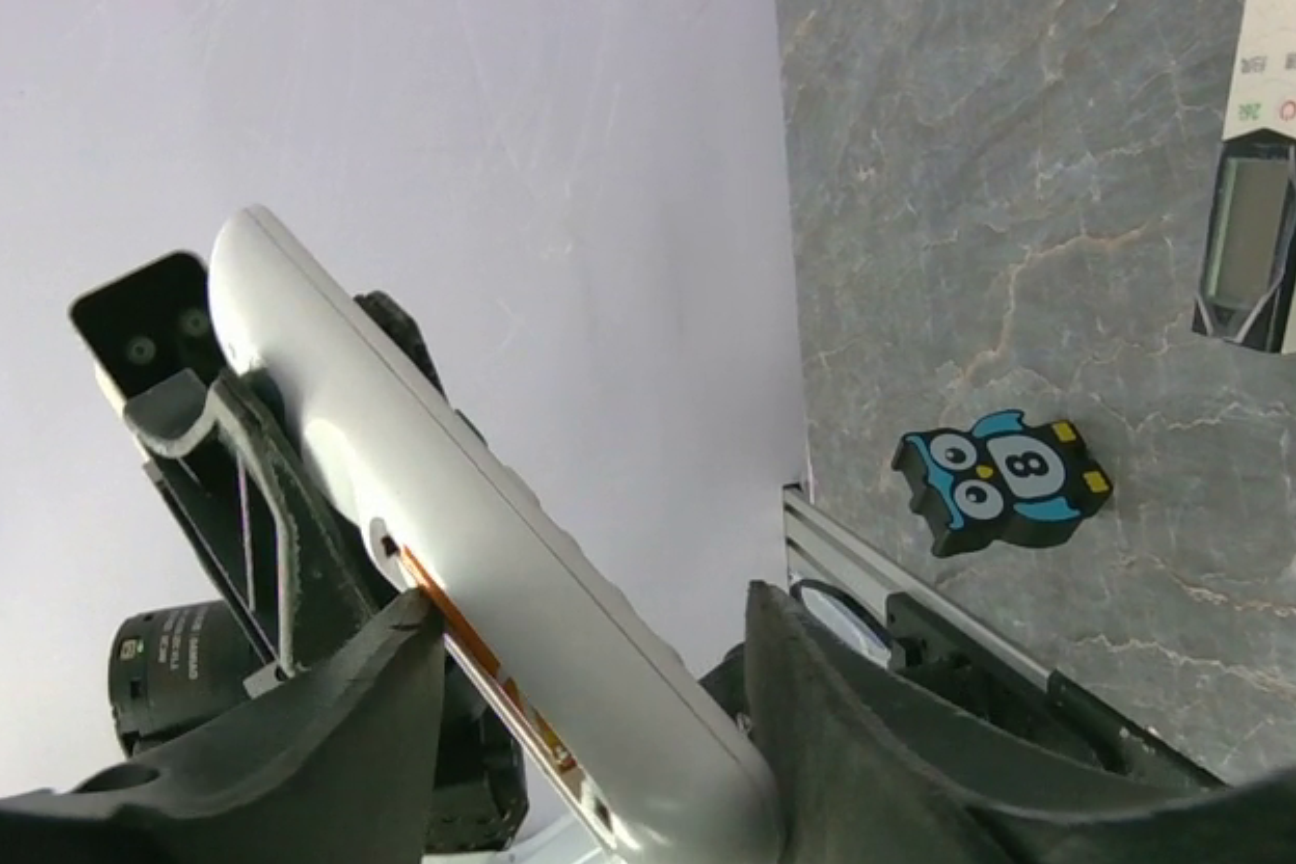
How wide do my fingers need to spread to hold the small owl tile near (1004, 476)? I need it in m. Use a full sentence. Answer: To fit around the small owl tile near (1004, 476), the fingers should spread 0.072m.
